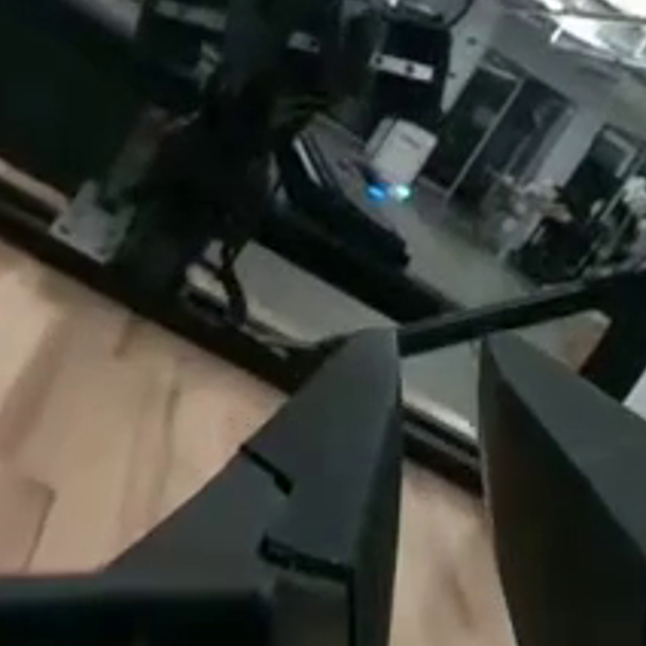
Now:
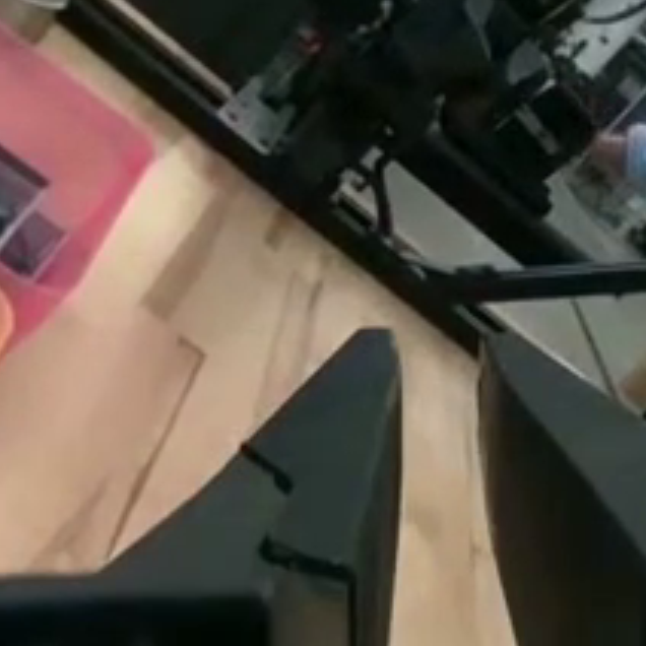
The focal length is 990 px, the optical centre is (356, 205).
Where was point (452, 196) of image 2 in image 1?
[312, 264]
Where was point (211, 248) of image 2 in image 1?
[55, 374]
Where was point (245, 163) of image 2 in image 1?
[86, 274]
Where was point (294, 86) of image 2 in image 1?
[134, 181]
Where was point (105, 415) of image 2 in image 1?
out of view
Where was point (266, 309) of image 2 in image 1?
[119, 430]
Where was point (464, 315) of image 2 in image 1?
hidden
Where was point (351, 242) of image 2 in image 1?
[208, 335]
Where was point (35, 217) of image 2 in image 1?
out of view
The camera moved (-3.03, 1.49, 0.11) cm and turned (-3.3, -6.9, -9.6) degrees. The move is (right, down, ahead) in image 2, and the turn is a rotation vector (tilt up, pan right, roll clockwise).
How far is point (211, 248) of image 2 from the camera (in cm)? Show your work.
Same point in image 1: (55, 374)
Lens distortion: small
Without the rotation = (55, 374) rotated by (3.3, 6.9, 9.6) degrees = (164, 271)
Disparity in x = 164 − 211 = -47 px
Pixels from centre = 164 − 356 = -192 px
Depth = (focal length × move right − pixels from centre × move ahead) ÷ disparity = (990 × (-3.03) − (-192) × 0.11) ÷ (-47) = (-2999.7 − (-21.12)) ÷ (-47) = -2978.58 ÷ (-47) = 63.4 cm
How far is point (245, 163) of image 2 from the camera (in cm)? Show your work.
Same point in image 1: (86, 274)
Lens distortion: small
Without the rotation = (86, 274) rotated by (3.3, 6.9, 9.6) degrees = (208, 181)
Disparity in x = 208 − 245 = -37 px
Pixels from centre = 208 − 356 = -148 px
Depth = (focal length × move right − pixels from centre × move ahead) ÷ disparity = (990 × (-3.03) − (-148) × 0.11) ÷ (-37) = (-2999.7 − (-16.28)) ÷ (-37) = -2983.42 ÷ (-37) = 80.6 cm
